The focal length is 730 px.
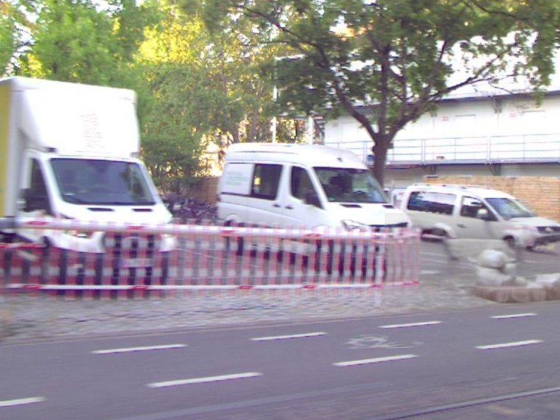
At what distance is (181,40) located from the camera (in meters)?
66.9

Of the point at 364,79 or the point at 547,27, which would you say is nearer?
the point at 547,27

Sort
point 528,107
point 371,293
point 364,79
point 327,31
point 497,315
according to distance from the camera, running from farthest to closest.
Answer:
point 528,107 > point 364,79 > point 327,31 > point 371,293 > point 497,315

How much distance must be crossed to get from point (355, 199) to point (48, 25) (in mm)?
15227

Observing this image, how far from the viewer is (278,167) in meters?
15.7

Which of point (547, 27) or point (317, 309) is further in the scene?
point (547, 27)

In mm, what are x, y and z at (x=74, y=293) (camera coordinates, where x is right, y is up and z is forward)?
(-2830, -1105, 9775)

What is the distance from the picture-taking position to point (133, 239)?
10.6m

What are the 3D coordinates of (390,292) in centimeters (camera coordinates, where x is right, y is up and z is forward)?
(166, -121, 1121)

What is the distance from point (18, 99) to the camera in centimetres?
1161

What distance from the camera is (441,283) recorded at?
1249 centimetres

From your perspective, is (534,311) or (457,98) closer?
(534,311)

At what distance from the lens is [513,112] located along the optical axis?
107 ft

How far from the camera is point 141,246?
8.86 m

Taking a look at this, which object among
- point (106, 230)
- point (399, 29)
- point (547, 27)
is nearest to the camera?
point (106, 230)

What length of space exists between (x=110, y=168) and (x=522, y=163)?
943 inches

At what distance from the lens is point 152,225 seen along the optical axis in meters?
10.7

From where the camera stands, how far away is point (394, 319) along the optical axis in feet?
28.8

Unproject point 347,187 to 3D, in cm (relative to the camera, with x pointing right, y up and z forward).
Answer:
(134, 44, 1482)

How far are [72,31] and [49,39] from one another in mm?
1200

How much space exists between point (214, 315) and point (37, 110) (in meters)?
4.80

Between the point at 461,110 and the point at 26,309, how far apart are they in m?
28.5

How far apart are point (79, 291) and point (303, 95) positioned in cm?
1002
